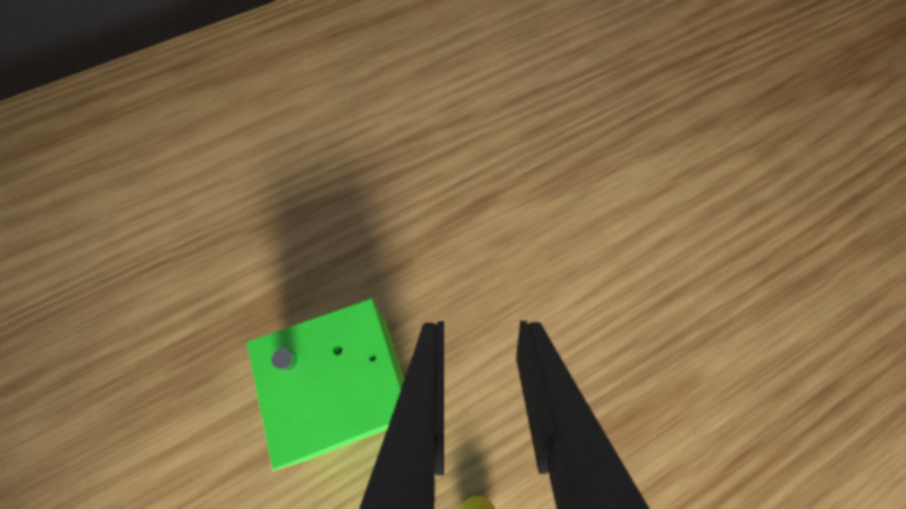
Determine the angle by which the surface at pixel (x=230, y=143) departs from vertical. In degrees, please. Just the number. 90
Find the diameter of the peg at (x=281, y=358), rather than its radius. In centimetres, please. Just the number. 1.2
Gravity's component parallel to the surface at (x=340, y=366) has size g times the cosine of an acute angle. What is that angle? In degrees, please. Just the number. 90
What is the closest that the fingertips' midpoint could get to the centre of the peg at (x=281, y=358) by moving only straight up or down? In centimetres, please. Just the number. 10.8
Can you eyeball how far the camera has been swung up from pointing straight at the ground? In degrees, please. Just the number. 21
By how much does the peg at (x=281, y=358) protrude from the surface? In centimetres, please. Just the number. 1.1
